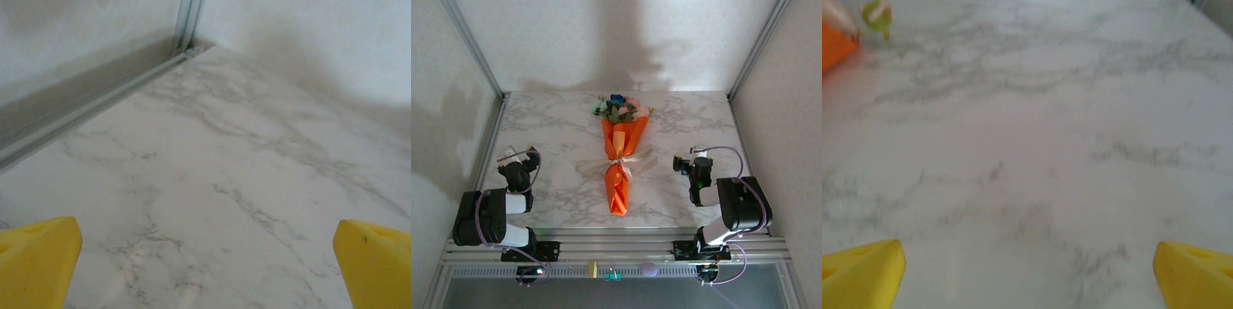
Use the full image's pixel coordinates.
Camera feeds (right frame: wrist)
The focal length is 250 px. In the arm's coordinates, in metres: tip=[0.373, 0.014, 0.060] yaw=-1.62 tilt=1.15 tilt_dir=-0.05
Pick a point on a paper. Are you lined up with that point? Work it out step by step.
Paper: at (834, 42)
Spot straight below the gripper: (1029, 288)
Error right in the picture ≈ -0.181 m
Error up in the picture ≈ 0.198 m
Picture right, in the arm's axes = (cos(yaw), sin(yaw)) = (cos(-1.62), sin(-1.62)) = (-0.049, -0.999)
Picture up, in the arm's axes = (-sin(yaw), cos(yaw)) = (0.999, -0.049)
Move = error right × picture right + error up × picture up = -0.181 × (-0.049, -0.999) + 0.198 × (0.999, -0.049) = (0.207, 0.171) m
Goal = tip + move = (0.373, 0.014) + (0.207, 0.171) = (0.580, 0.185) m
Length of the move = √(0.207² + 0.171²) = 0.268 m
Lined up (within 0.02 m)? 0.268 ≥ 0.02, so no
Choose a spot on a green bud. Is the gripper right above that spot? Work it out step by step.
Green bud: at (876, 16)
Spot straight below the gripper: (1029, 288)
Error right in the picture ≈ -0.157 m
Error up in the picture ≈ 0.242 m
Picture right, in the arm's axes = (cos(yaw), sin(yaw)) = (cos(-1.62), sin(-1.62)) = (-0.049, -0.999)
Picture up, in the arm's axes = (-sin(yaw), cos(yaw)) = (0.999, -0.049)
Move = error right × picture right + error up × picture up = -0.157 × (-0.049, -0.999) + 0.242 × (0.999, -0.049) = (0.249, 0.145) m
Goal = tip + move = (0.373, 0.014) + (0.249, 0.145) = (0.622, 0.159) m
Length of the move = √(0.249² + 0.145²) = 0.288 m
Lined up (within 0.02 m)? 0.288 ≥ 0.02, so no
